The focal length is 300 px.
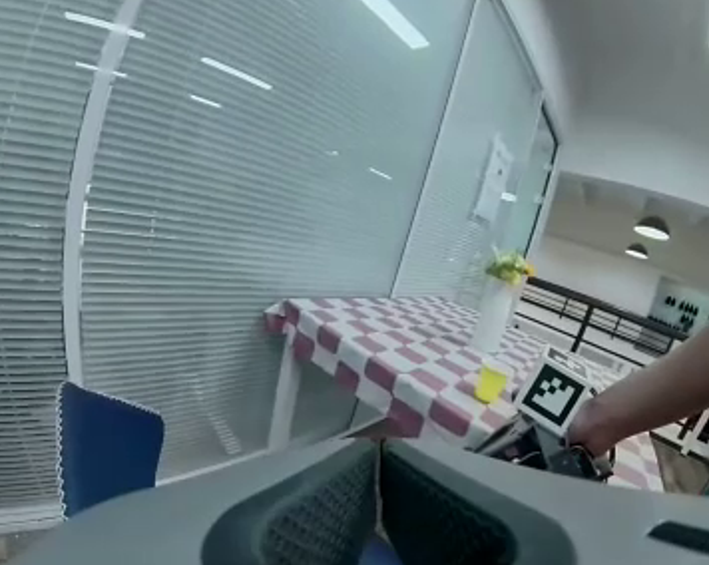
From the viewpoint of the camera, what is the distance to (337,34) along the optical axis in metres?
0.753

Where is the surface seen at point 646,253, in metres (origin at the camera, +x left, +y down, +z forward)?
(-4.503, -0.489, 3.435)

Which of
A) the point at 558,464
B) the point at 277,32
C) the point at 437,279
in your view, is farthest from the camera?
the point at 437,279

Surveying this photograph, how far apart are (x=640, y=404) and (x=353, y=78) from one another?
104.0cm

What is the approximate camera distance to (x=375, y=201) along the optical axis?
3.558 feet

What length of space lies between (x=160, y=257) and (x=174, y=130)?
29.5 centimetres

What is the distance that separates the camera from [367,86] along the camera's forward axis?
889mm

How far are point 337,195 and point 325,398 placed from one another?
847 mm

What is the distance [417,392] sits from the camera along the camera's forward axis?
580mm

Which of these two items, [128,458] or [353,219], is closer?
[128,458]

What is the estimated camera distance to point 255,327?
0.915 meters

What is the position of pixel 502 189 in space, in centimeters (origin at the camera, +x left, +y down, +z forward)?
(-97.1, -62.3, 179.6)

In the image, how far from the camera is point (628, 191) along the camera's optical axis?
2.237 m

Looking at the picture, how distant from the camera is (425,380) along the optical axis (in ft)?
2.048

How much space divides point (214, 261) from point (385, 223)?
0.657 metres

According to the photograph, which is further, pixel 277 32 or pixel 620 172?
pixel 620 172

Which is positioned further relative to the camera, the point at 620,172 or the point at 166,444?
the point at 620,172

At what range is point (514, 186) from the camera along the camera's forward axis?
6.326 feet

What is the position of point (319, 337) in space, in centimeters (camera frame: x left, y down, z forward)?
(9.4, 14.7, 79.4)

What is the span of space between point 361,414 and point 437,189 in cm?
119.1

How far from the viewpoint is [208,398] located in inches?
34.11

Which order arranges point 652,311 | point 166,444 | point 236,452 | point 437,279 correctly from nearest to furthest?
point 166,444, point 236,452, point 437,279, point 652,311

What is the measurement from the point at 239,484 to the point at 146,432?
457 mm
